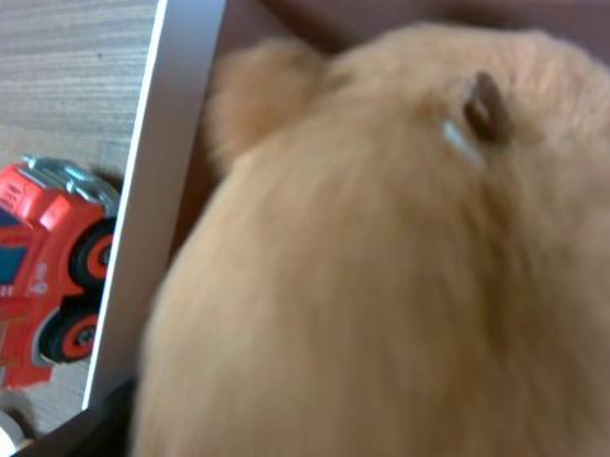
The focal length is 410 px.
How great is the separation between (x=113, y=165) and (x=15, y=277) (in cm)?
6.9

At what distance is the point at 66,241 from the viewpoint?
0.173m

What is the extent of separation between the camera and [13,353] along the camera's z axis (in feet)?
0.571

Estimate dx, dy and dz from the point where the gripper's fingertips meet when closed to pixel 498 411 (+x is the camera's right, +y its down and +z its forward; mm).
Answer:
(23, -8, -36)

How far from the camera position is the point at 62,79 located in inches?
8.83

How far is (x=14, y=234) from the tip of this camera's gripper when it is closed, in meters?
0.134

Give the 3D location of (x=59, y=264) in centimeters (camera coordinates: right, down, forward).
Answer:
(-10.0, 1.5, 17.3)

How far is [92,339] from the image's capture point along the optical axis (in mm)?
198

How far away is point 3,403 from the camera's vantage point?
0.819 feet

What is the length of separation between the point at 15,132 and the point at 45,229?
11.2 cm

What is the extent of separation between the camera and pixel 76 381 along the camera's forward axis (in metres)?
0.223

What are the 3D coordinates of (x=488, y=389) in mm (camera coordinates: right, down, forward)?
(27, 24, 59)

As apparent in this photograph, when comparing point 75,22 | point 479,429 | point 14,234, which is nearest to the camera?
point 479,429

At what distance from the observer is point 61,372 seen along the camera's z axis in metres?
0.228

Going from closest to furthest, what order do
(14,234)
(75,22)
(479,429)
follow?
1. (479,429)
2. (14,234)
3. (75,22)

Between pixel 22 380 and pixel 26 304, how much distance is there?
0.039 metres

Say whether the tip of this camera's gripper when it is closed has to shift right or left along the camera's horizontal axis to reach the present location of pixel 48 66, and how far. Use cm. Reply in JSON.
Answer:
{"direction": "left", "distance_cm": 14.4}

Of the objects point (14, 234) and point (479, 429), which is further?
point (14, 234)

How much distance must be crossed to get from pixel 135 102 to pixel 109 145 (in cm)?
2.6

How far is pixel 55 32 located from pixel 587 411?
277mm

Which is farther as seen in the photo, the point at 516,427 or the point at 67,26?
the point at 67,26

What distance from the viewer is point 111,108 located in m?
0.209

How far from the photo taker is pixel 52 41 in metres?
0.228

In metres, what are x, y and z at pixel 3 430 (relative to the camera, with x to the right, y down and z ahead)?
(-0.166, 0.112, 0.236)

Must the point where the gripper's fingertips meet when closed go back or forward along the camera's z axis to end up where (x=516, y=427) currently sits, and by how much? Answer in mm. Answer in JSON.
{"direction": "back", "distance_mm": 36}

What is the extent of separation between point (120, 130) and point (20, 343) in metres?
0.104

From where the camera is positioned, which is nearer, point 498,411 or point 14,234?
point 498,411
